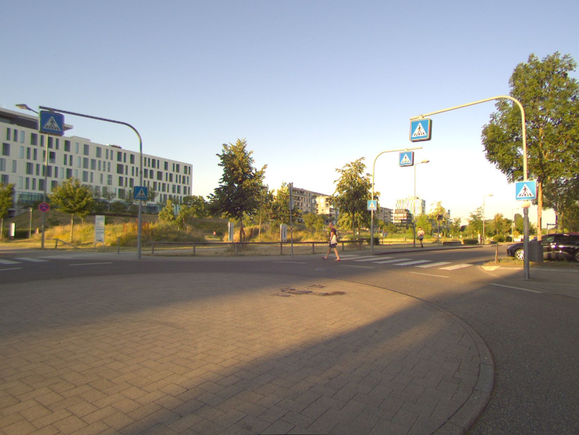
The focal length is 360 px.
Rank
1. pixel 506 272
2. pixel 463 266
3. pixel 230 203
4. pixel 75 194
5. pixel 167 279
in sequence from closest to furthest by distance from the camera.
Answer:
pixel 167 279
pixel 506 272
pixel 463 266
pixel 230 203
pixel 75 194

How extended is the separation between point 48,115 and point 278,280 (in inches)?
468

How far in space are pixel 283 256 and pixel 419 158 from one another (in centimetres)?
1959

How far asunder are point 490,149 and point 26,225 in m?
69.8

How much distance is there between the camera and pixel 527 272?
40.6 ft

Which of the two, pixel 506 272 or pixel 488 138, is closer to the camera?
pixel 506 272

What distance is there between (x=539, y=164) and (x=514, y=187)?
509 centimetres

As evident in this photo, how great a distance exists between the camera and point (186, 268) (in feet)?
39.9

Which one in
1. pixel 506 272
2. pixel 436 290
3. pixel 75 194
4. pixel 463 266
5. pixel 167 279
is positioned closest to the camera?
pixel 436 290

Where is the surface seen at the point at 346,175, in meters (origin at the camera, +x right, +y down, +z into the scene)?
(4.13, -2.95, 25.99)

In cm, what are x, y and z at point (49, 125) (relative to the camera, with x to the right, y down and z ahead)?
(-953, -349, 1423)

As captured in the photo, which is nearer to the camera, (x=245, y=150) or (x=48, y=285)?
(x=48, y=285)

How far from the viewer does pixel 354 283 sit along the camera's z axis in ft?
29.6

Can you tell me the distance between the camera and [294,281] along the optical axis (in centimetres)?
906

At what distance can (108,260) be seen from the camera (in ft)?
46.4

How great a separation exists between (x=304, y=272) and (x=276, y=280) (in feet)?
6.13

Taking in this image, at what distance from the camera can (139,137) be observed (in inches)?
669

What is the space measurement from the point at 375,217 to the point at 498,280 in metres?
28.3

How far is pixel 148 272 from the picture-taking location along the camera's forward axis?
11.1 m

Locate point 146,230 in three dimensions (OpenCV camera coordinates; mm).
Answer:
(-12105, 1032, 30119)

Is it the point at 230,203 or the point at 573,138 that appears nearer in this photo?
the point at 573,138

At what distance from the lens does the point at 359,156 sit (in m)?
27.4

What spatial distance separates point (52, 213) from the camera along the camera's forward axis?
67.9m
